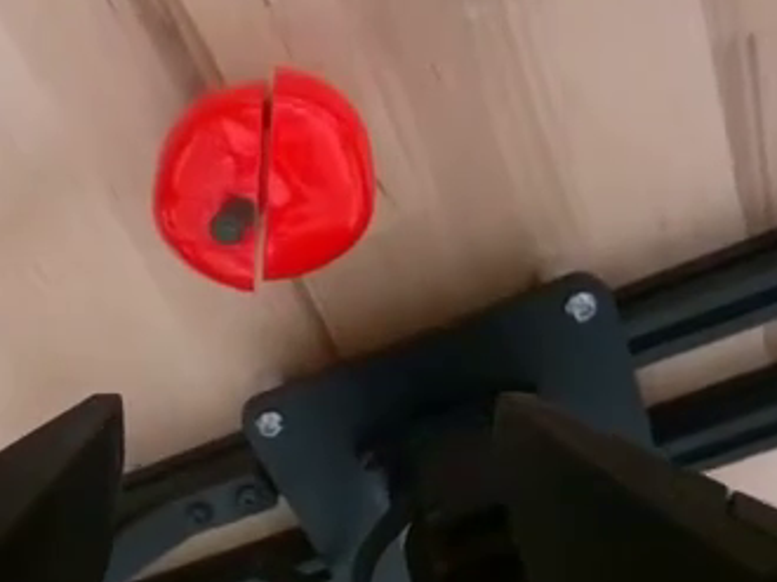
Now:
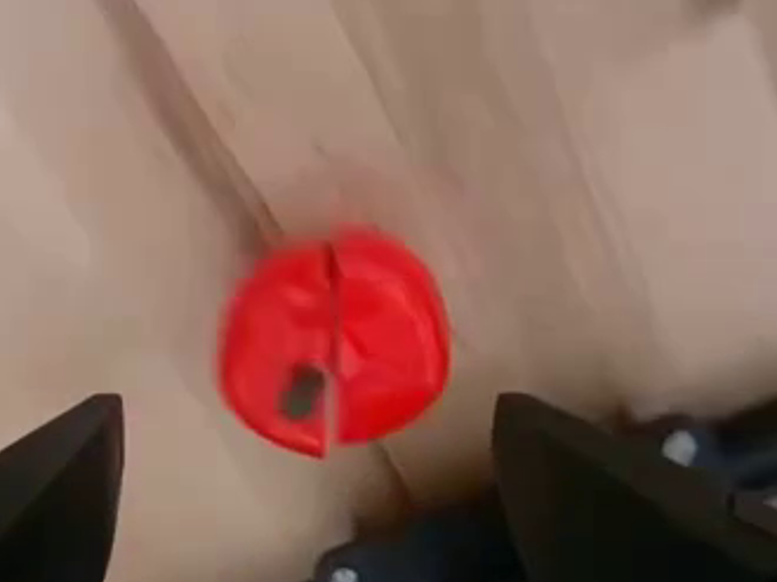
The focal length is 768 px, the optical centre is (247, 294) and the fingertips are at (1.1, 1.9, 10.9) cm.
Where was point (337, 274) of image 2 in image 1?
[271, 111]
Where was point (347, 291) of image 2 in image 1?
[279, 126]
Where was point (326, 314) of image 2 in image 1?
[258, 149]
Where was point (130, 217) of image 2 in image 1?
[76, 59]
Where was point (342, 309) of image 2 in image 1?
[274, 144]
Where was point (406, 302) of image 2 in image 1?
[335, 142]
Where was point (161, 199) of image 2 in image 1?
[106, 41]
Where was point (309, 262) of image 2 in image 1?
[245, 99]
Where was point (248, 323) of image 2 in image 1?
[183, 157]
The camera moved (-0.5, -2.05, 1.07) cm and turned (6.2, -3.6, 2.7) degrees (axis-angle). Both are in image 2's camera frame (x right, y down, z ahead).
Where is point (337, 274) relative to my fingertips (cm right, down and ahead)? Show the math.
Match in image 1: (271, 111)
Lens distortion: small
With the camera's turn undone = (271, 111) rotated by (-6.2, 3.6, -2.7) degrees = (312, 194)
Parallax in y = 194 − 274 = -80 px
Pixels from centre = 194 − 294 = -100 px
Depth = (focal length × move down − pixels from centre × move ahead) / parallax = (768 × (-2.05) − (-100) × 1.07) / (-80) = (-1574.4 − (-107)) / (-80) = -1467.4 / (-80) = 18.3 cm
Right of the camera = (x − centre x) × depth / focal length = (337 − 247) × 18.3 / 768 = 2.1 cm
Down from the camera = (y − centre y) × depth / focal length = (274 − 294) × 18.3 / 768 = -0.5 cm
Offset = (right, down, depth) − fingertips = (2.1, -0.5, 18.3) − (1.1, 1.9, 10.9) = (1.0, -2.4, 7.4) cm
Would the fingertips close on that exact spot? no
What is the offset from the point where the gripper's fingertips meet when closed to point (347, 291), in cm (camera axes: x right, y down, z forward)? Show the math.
Match in image 1: (279, 126)
Lens distortion: small
With the camera's turn undone = (279, 126) rotated by (-6.2, 3.6, -2.7) degrees = (321, 208)
Parallax in y = 208 − 291 = -83 px
Pixels from centre = 208 − 294 = -86 px
Depth = (focal length × move down − pixels from centre × move ahead) / parallax = (768 × (-2.05) − (-86) × 1.07) / (-83) = (-1574.4 − (-92.02)) / (-83) = -1482.38 / (-83) = 17.9 cm
Right of the camera = (x − centre x) × depth / focal length = (347 − 247) × 17.9 / 768 = 2.3 cm
Down from the camera = (y − centre y) × depth / focal length = (291 − 294) × 17.9 / 768 = -0.1 cm
Offset = (right, down, depth) − fingertips = (2.3, -0.1, 17.9) − (1.1, 1.9, 10.9) = (1.2, -2.0, 7.0) cm
Would the fingertips close on that exact spot? no
